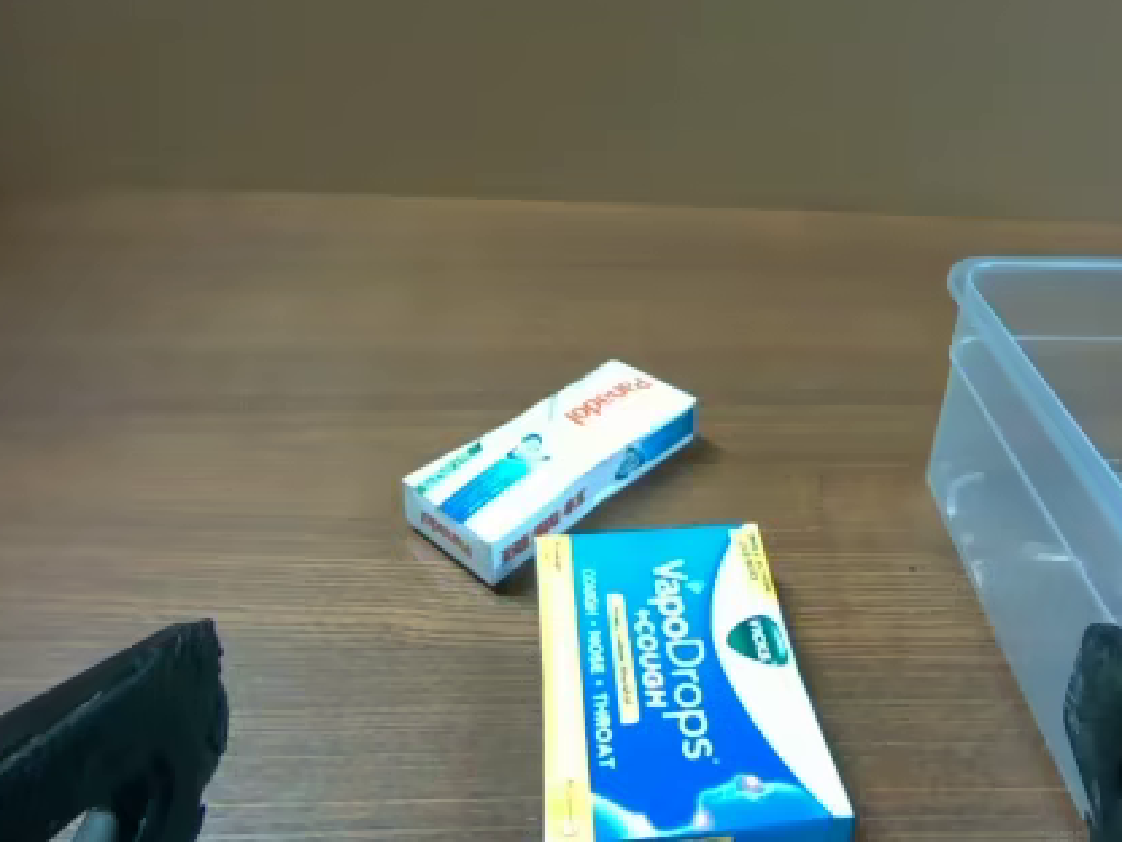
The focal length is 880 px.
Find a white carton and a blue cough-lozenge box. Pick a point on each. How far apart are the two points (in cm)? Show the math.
White carton: pixel (521, 481), depth ≈ 32.8 cm
Blue cough-lozenge box: pixel (683, 738), depth ≈ 24.1 cm
Difference in the image plane ≈ 8.2 cm
Depth difference = 32.8 − 24.1 = 8.7 cm
Total distance = √(difference in the image plane² + depth difference²) = √(8.2² + 8.7²) = 12.0 cm
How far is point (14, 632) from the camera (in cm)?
29.5
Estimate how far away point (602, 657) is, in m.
0.262
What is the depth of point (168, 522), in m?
0.342
